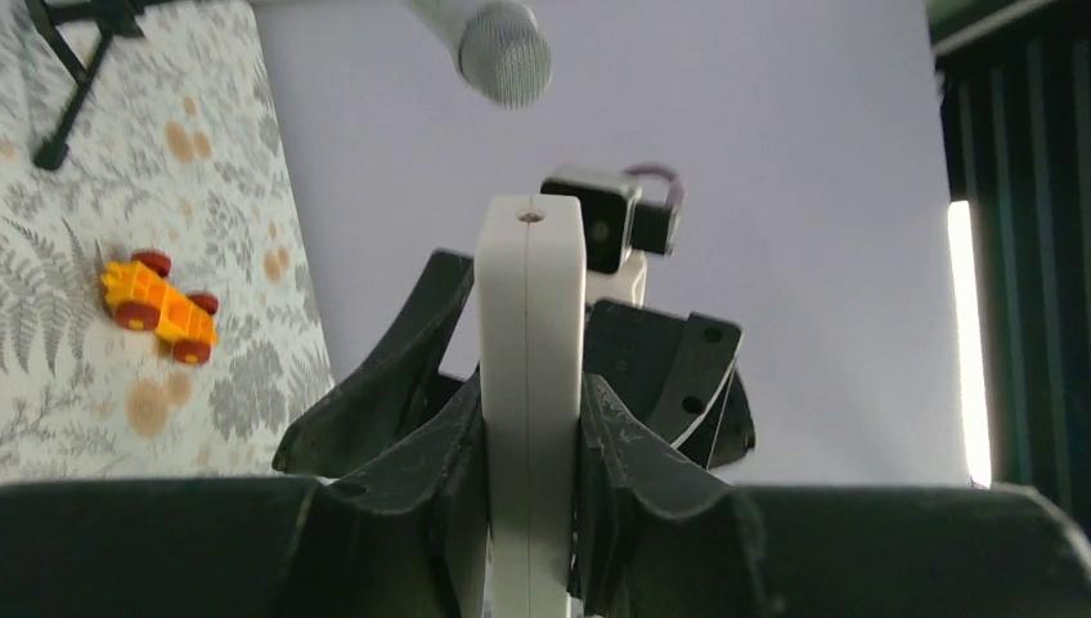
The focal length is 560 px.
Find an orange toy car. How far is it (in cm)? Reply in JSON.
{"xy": [149, 305], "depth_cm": 41.1}
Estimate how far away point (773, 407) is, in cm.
84.2
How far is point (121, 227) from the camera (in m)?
0.437
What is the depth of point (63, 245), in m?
0.379
